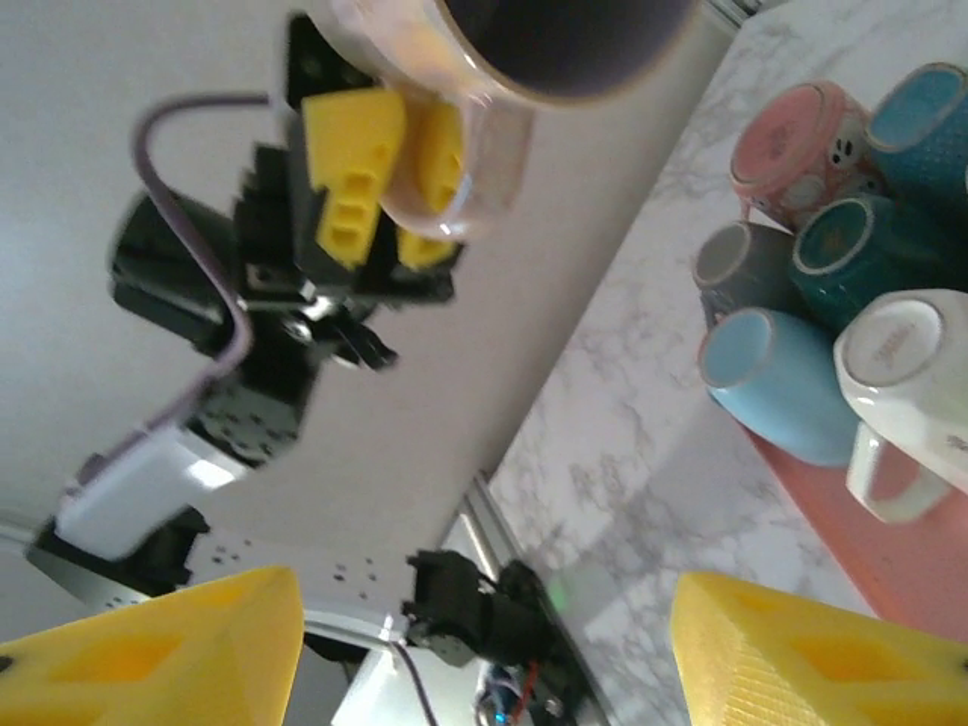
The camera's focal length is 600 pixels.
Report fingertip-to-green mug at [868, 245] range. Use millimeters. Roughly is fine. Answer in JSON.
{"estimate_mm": 312}

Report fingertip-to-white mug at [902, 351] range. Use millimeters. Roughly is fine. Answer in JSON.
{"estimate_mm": 261}

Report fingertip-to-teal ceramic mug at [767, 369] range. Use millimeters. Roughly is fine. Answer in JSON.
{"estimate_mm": 305}

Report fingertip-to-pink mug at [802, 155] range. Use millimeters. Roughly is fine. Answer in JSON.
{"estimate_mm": 386}

